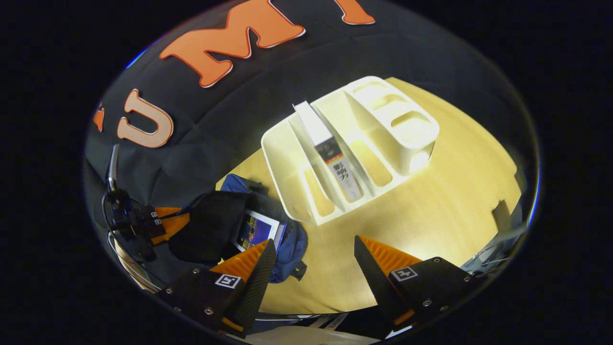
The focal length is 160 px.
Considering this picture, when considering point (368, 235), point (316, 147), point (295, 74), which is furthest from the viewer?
point (295, 74)

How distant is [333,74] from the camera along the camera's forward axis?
0.45m

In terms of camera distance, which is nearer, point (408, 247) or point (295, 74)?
point (408, 247)

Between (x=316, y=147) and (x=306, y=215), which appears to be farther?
(x=306, y=215)

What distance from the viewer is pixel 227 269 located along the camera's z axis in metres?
0.08

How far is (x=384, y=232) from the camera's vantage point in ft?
0.99

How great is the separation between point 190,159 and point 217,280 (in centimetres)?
63.1

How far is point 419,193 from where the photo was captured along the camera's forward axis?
29.6 centimetres

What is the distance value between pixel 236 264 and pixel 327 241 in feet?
1.00

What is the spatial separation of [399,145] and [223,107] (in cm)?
52.4

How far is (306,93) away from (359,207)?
1.573ft

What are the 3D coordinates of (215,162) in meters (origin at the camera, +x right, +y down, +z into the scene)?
(-0.415, -0.072, 0.606)

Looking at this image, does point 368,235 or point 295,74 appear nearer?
point 368,235

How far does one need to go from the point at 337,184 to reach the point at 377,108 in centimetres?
24.4

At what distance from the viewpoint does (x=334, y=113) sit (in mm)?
363

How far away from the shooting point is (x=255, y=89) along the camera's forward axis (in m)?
0.41

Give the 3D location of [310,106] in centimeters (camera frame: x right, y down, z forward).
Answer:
(0.5, -15.4, 27.3)

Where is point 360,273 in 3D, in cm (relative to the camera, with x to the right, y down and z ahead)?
(12.4, 25.8, 28.0)

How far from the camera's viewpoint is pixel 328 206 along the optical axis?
0.40 meters

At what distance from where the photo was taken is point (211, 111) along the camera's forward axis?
0.41 m

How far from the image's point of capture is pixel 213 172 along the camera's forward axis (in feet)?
2.06

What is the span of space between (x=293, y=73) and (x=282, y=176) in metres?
0.39

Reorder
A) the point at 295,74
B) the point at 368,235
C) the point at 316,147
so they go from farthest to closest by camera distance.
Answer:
the point at 295,74 → the point at 368,235 → the point at 316,147
